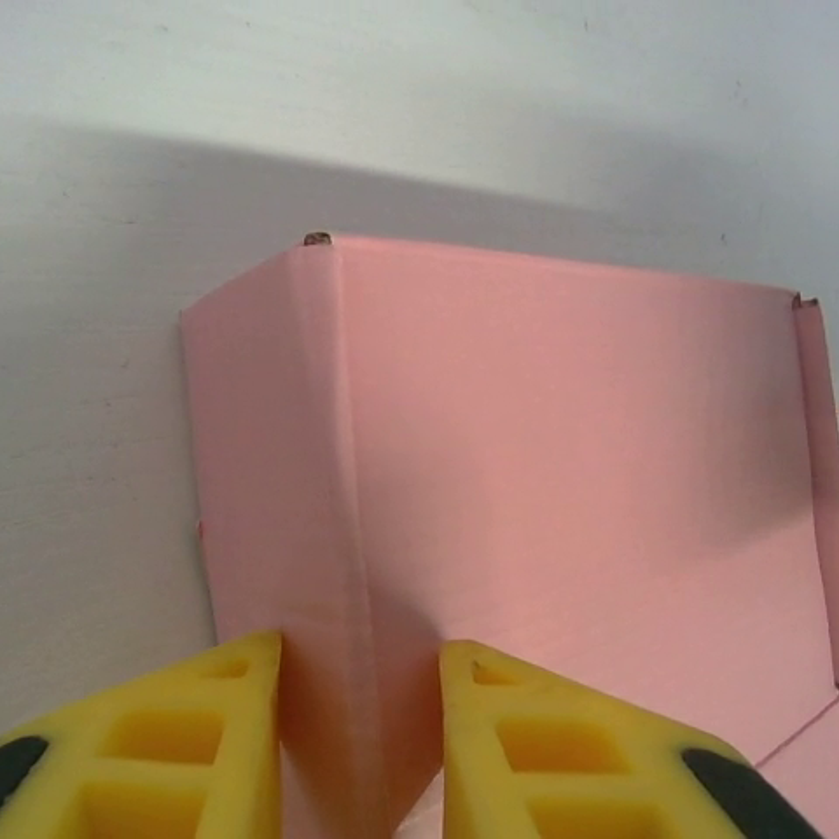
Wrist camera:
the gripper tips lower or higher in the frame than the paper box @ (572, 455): Lower
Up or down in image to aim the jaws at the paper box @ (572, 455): Up
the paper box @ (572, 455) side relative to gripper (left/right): Right
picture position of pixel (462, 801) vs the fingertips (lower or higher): Lower
